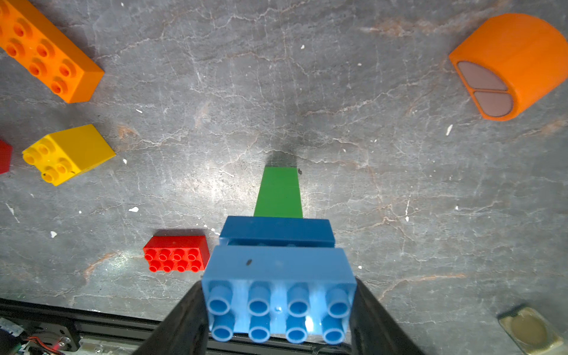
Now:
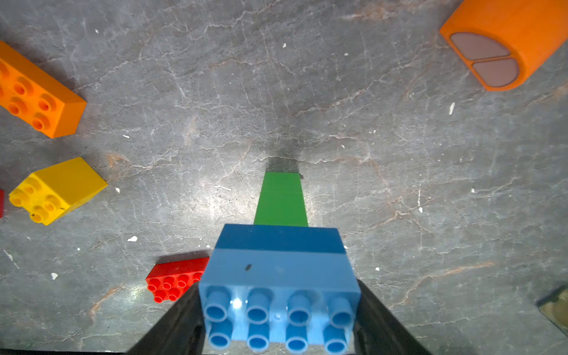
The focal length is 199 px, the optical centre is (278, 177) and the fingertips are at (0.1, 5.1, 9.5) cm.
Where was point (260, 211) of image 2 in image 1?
[260, 201]
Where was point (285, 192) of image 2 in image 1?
[286, 186]
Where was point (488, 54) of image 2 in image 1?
[489, 86]
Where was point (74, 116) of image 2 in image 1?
[91, 85]
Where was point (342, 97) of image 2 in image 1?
[350, 104]
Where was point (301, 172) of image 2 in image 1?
[301, 168]
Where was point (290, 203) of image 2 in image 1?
[288, 197]
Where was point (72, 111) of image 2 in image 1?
[90, 79]
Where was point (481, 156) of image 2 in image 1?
[469, 177]
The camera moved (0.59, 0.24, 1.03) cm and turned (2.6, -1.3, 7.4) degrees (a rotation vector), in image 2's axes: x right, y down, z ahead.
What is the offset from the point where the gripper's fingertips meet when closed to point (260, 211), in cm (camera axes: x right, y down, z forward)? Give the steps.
Same point in image 1: (260, 201)
Lens distortion: small
With the camera's turn undone = (260, 201) rotated by (-2.6, 1.3, -7.4) degrees = (268, 212)
Shift in x = 268 - 260 = 8 px, too small to triangulate
Depth: about 12.9 cm
Right of the camera: about -1.2 cm
Down from the camera: about 2.0 cm
Offset = (right, down, depth) - fingertips = (-1.2, 2.0, 12.9) - (0.1, 5.1, 9.5) = (-1.3, -3.1, 3.4) cm
Between the fingers? no
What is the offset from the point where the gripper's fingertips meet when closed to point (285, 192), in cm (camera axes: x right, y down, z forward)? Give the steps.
Same point in image 1: (286, 186)
Lens distortion: small
With the camera's turn undone = (286, 186) rotated by (-2.6, 1.3, -7.4) degrees = (292, 194)
Shift in x = 292 - 285 = 7 px, too small to triangulate
Depth: about 15.1 cm
Right of the camera = (x - centre x) * depth / focal length = (285 - 278) * 15.1 / 199 = 0.5 cm
Down from the camera = (y - centre y) * depth / focal length = (192 - 177) * 15.1 / 199 = 1.1 cm
Offset = (right, down, depth) - fingertips = (0.5, 1.1, 15.1) - (0.1, 5.1, 9.5) = (0.4, -4.0, 5.6) cm
Between the fingers? no
